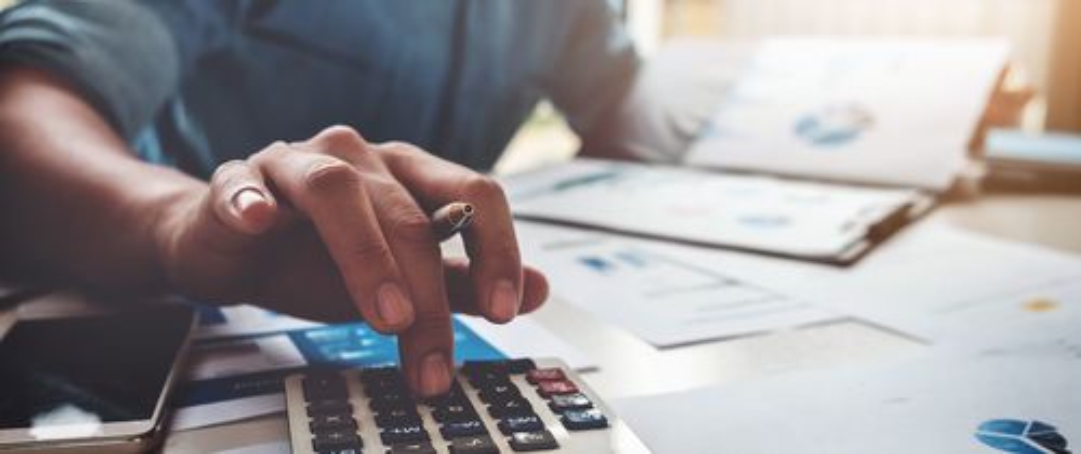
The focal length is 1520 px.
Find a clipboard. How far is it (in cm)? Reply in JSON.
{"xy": [716, 206], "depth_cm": 94.7}
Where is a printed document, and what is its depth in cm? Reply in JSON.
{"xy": [855, 109], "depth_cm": 110.9}
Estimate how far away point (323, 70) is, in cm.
99.6
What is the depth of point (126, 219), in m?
0.71
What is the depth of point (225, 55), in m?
0.95
